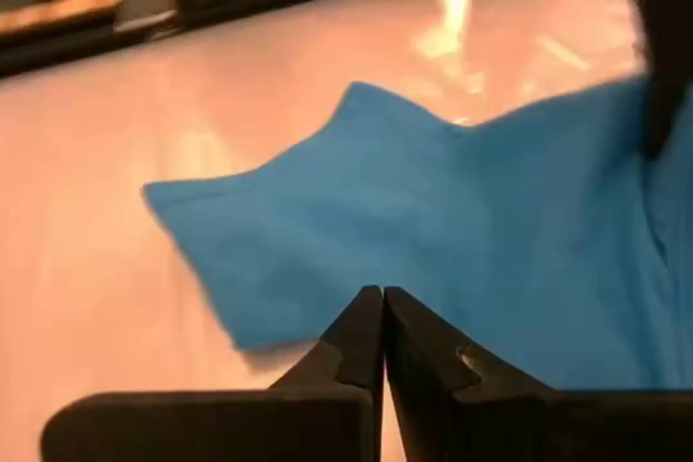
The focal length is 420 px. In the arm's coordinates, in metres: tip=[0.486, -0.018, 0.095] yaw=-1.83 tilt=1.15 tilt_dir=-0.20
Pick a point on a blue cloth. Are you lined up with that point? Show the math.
Blue cloth: at (567, 244)
Where the gripper would land, going straight down: (395, 428)
Gap right in the image ≈ 0.095 m
Gap up in the image ≈ 0.082 m
Image right, in the arm's axes = (cos(yaw), sin(yaw)) = (cos(-1.83), sin(-1.83)) = (-0.256, -0.967)
Image up, in the arm's axes = (-sin(yaw), cos(yaw)) = (0.967, -0.256)
Move = gap right · image right + gap up · image up = 0.095 · (-0.256, -0.967) + 0.082 · (0.967, -0.256) = (0.055, -0.113) m
Goal = tip + move = (0.486, -0.018) + (0.055, -0.113) = (0.541, -0.131) m
Distance to move = √(0.055² + (-0.113)²) = 0.126 m
Lined up (within 0.02 m)? 0.126 ≥ 0.02, so no
